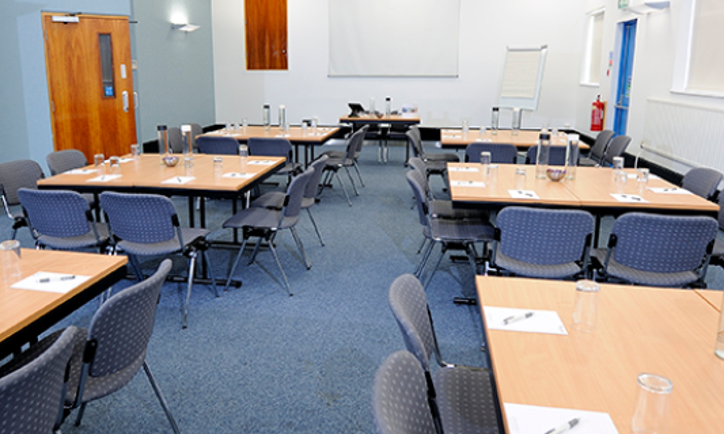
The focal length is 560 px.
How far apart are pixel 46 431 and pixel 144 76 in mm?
8239

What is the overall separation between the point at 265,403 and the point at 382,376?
1.52 meters

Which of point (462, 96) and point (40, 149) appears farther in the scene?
point (462, 96)

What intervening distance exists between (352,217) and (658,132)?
13.6ft

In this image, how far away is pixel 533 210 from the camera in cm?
305

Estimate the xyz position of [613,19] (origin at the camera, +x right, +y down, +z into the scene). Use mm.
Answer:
(3971, -3197, 9038)

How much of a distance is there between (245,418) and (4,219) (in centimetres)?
456

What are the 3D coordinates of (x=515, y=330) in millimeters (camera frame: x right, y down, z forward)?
(467, 344, 1808)

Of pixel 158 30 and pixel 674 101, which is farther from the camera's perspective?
pixel 158 30

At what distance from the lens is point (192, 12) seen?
34.7 feet

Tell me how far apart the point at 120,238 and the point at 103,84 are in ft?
14.3

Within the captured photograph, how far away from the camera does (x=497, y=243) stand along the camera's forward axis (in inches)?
132

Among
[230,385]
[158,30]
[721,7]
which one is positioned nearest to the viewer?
[230,385]

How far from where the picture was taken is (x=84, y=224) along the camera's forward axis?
138 inches

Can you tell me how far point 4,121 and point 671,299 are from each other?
269 inches

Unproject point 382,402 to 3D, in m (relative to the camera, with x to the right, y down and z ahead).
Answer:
(0.04, 0.41, 1.28)

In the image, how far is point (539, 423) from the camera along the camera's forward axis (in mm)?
1338

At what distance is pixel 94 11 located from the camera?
6.49 metres

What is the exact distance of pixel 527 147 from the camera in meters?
6.38

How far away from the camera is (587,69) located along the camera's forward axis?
34.9 feet

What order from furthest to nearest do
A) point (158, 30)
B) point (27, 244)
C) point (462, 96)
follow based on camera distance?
point (462, 96)
point (158, 30)
point (27, 244)

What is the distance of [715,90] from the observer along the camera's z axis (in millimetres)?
6105
